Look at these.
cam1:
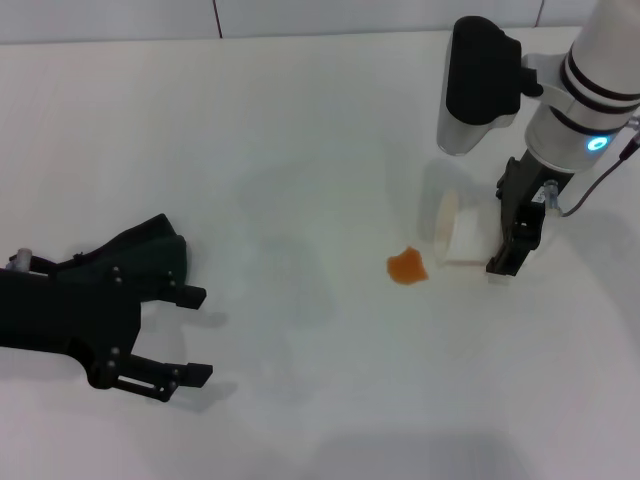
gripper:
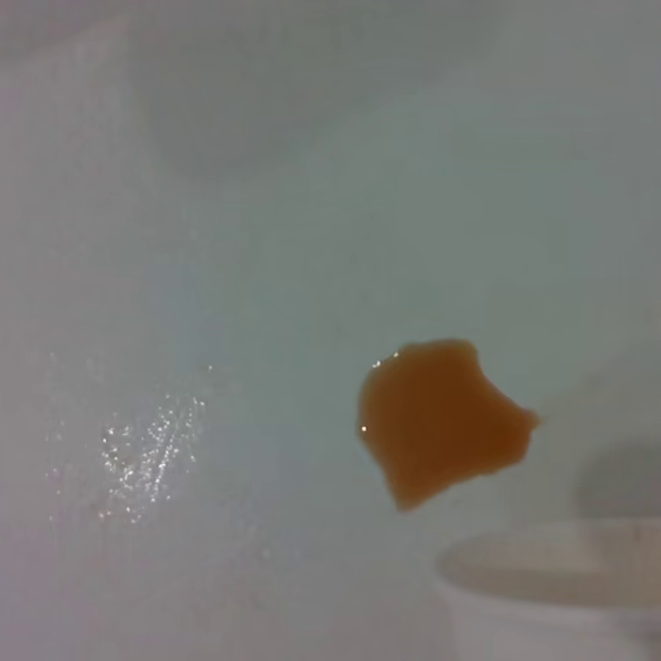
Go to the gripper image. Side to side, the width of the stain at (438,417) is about 1.5 in.
